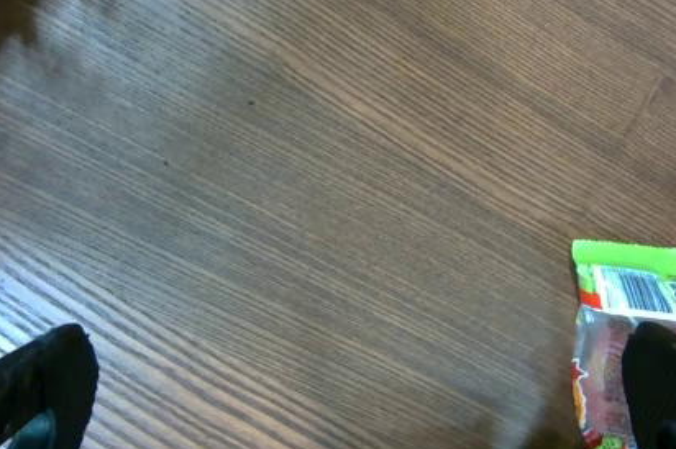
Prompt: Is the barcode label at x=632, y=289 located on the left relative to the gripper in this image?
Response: No

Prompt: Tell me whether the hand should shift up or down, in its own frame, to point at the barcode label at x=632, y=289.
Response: Down

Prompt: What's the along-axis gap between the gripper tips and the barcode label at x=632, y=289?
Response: Around 132 mm

